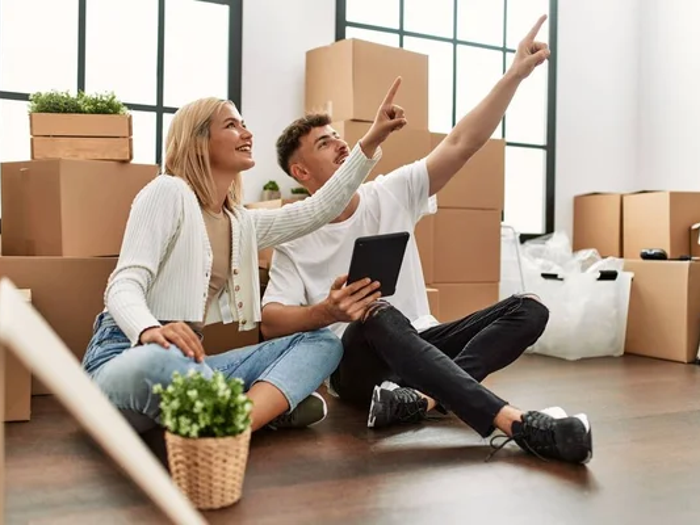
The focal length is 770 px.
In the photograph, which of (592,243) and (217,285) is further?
(592,243)

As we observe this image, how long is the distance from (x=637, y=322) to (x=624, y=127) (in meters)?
1.50

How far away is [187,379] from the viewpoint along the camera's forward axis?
1.42 m

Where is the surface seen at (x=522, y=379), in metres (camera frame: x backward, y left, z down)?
(-2.85, -0.64, 0.44)

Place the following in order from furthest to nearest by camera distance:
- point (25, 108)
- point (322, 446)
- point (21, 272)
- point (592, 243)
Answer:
point (592, 243), point (25, 108), point (21, 272), point (322, 446)

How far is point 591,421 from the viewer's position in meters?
2.15

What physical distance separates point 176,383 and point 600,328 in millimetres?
2581

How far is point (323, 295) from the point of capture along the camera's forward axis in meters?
2.25

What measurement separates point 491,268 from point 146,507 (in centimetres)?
242

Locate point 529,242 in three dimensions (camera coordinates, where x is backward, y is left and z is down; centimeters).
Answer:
(-412, -97, -11)

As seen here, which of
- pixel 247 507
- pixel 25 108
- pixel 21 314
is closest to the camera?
pixel 21 314

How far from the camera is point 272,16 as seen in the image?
353cm

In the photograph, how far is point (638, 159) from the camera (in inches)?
180

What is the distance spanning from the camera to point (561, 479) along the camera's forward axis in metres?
1.60

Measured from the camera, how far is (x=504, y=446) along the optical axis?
72.3 inches

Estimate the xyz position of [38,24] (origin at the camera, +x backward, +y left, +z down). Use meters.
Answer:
(-3.12, 1.25, -0.96)

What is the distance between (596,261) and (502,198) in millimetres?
607

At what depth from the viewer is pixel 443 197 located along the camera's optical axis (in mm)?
3486

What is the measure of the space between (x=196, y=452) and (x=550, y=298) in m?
2.54

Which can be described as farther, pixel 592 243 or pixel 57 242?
pixel 592 243

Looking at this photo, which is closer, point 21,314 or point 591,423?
point 21,314

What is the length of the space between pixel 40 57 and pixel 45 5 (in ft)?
0.69

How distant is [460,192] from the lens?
3529mm
